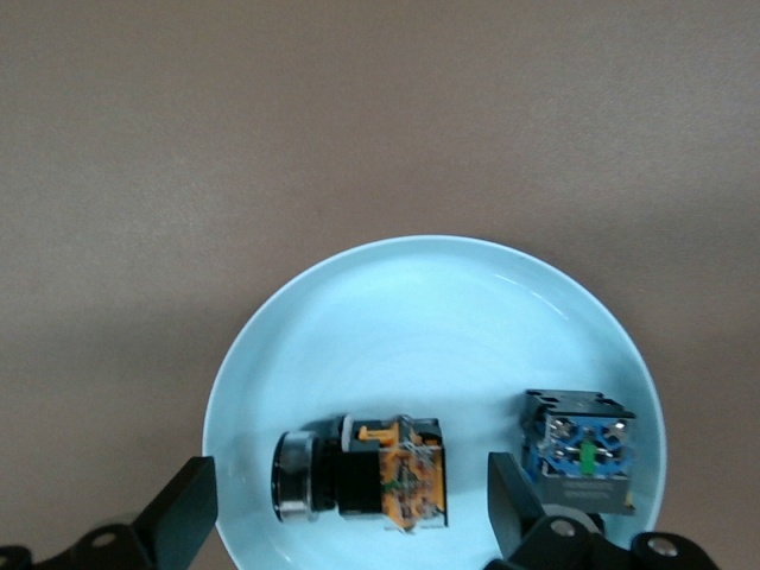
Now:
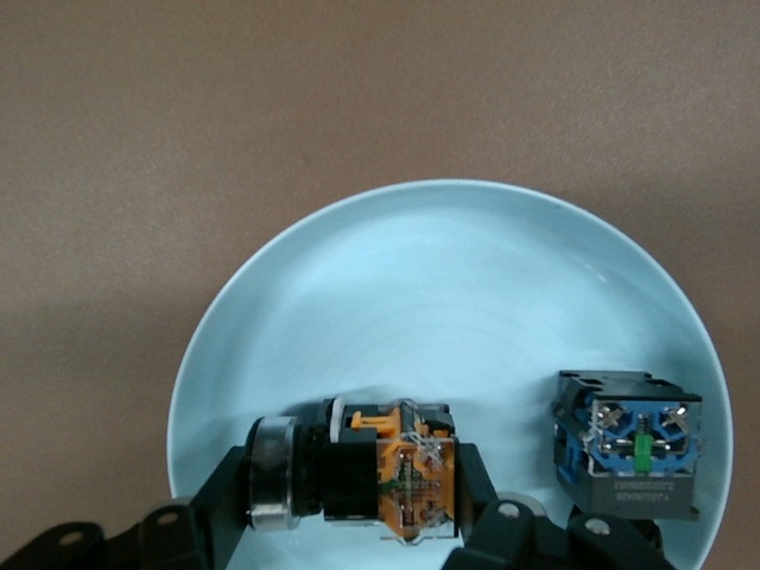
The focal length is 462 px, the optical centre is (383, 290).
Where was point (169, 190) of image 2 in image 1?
[207, 234]
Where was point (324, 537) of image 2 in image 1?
[329, 523]
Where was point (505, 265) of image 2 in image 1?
[482, 301]
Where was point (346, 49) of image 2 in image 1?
[354, 123]
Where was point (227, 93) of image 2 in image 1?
[257, 156]
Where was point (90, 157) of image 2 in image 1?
[145, 206]
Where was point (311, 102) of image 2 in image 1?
[325, 165]
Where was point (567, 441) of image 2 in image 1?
[530, 448]
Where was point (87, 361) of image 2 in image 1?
[136, 372]
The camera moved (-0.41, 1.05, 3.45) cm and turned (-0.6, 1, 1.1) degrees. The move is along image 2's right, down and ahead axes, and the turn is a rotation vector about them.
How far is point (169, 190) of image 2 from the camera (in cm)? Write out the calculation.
Same point in image 1: (207, 234)
Lens distortion: small
With the camera's turn undone = (207, 234) rotated by (0.6, -1, -1.1) degrees = (196, 232)
Parallax in y = 232 - 190 = 42 px
Pixels from centre = 232 - 290 = -58 px
Depth = (focal length * move down - pixels from centre * move ahead) / parallax = (462 * 1.05 - (-58) * 3.45) / 42 = (485.1 - (-200.1)) / 42 = 685.2 / 42 = 16.3 cm
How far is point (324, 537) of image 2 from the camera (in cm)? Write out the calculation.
Same point in image 1: (329, 523)
Lens distortion: small
With the camera's turn undone = (329, 523) rotated by (0.6, -1, -1.1) degrees = (326, 519)
Parallax in y = 519 - 537 = -18 px
Pixels from centre = 519 - 290 = 229 px
Depth = (focal length * move down - pixels from centre * move ahead) / parallax = (462 * 1.05 - 229 * 3.45) / (-18) = (485.1 - 790.05) / (-18) = -304.95 / (-18) = 16.9 cm
